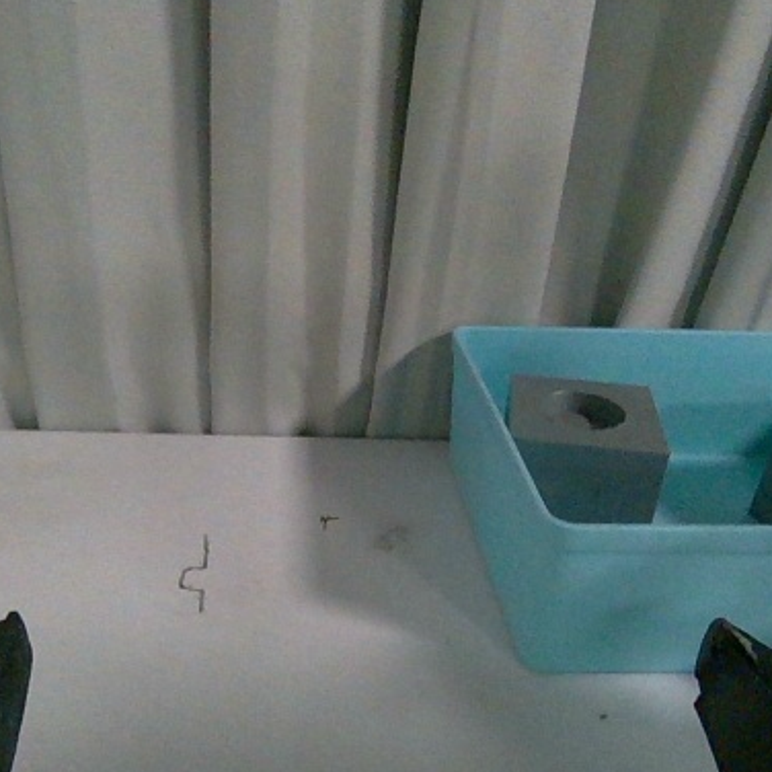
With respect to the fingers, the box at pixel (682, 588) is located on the right.
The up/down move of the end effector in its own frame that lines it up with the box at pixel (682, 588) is 18 cm down.
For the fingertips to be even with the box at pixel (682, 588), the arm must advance 23 cm.
